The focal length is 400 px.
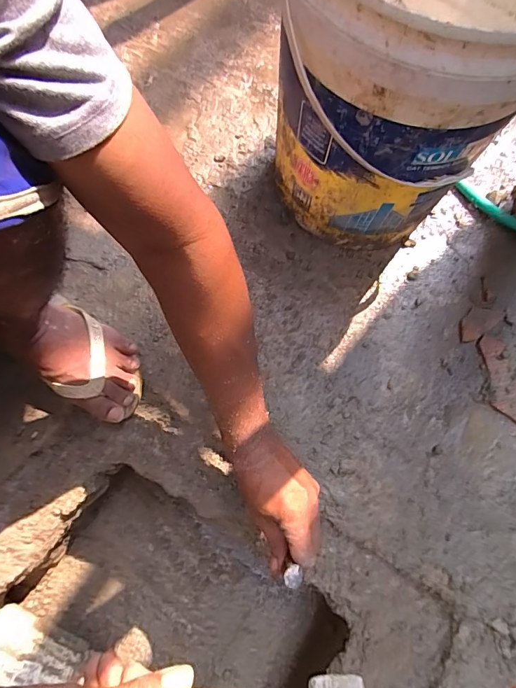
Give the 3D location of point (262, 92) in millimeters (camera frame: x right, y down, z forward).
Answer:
(10, -464, 681)

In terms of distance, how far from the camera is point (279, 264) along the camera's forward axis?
611 mm

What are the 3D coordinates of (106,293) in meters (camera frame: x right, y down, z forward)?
(-0.221, -0.080, 0.601)

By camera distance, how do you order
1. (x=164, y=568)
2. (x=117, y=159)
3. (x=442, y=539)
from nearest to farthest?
(x=117, y=159) < (x=442, y=539) < (x=164, y=568)

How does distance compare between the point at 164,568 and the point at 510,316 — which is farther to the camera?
the point at 164,568

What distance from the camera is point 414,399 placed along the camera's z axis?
0.562 m

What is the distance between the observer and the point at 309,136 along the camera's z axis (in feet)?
1.415

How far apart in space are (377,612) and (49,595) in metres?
0.517

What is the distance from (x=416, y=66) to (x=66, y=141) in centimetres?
26.3

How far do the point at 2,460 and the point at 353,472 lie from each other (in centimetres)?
45.6

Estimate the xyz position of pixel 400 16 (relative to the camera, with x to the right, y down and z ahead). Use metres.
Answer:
(0.103, -0.237, 0.256)

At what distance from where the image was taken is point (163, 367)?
1.867 feet

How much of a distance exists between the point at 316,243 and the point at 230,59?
0.402m

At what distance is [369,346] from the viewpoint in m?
0.581

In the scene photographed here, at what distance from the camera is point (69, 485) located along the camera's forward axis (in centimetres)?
56.9

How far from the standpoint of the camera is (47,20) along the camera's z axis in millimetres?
164

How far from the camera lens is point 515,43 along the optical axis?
26.0cm

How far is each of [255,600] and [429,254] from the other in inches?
25.09

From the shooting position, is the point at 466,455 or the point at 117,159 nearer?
the point at 117,159

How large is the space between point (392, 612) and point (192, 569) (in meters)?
0.345

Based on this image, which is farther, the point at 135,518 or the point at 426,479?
the point at 135,518

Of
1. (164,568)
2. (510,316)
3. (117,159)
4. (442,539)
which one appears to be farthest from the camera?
(164,568)

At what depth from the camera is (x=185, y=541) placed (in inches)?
29.00
